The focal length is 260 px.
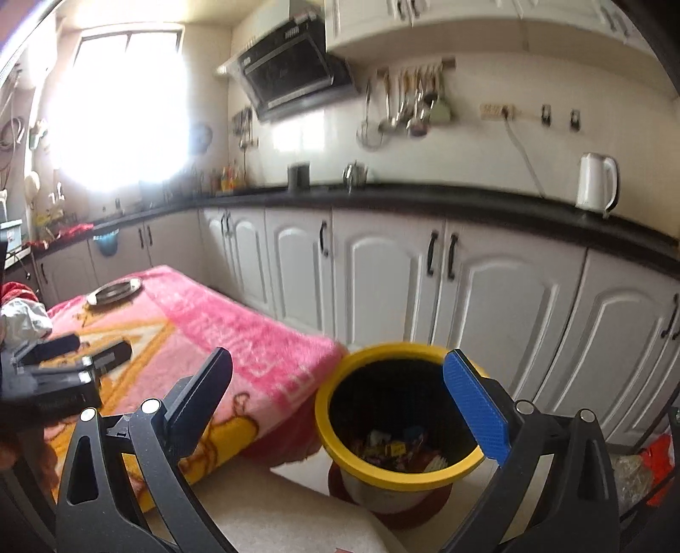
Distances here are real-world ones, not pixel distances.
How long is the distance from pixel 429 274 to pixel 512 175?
2.226 ft

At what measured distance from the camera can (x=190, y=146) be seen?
181.3cm

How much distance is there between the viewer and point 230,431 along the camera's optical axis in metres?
0.23

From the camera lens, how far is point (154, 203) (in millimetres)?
1704

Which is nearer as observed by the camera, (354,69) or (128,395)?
(128,395)

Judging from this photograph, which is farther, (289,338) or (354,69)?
(354,69)

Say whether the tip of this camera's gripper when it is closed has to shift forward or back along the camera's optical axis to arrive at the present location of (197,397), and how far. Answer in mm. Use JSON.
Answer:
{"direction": "back", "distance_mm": 51}

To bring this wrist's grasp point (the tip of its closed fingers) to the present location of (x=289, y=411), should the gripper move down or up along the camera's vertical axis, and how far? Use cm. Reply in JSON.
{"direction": "down", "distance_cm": 12.7}

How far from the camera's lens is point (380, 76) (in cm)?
106.9

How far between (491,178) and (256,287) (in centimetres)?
129.2

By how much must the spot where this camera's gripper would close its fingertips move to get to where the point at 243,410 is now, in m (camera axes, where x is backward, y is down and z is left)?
(-0.129, 0.114, 0.110)

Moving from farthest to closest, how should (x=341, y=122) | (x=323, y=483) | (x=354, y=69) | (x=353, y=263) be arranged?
(x=341, y=122)
(x=354, y=69)
(x=353, y=263)
(x=323, y=483)

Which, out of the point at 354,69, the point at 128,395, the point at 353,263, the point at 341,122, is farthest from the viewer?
the point at 341,122

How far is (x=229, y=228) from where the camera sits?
1.37 meters

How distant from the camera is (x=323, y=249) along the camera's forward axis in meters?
0.93

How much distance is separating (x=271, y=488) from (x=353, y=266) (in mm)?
727

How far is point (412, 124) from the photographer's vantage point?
1.08 metres

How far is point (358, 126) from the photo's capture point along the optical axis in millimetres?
1269

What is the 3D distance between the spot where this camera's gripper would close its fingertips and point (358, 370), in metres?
0.32

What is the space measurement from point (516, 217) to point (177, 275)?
944 millimetres

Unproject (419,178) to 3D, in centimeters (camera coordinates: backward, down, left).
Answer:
(-117.3, -49.4, -40.0)

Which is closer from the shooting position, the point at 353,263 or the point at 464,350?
the point at 464,350

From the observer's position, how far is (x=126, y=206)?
1.50 m

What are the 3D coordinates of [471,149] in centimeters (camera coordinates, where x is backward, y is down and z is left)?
(-95.4, -58.5, -60.0)

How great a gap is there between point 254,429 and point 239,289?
136.4cm

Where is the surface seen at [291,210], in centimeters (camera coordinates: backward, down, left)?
(-99.3, -27.0, 18.4)

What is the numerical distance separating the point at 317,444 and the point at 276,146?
1876 millimetres
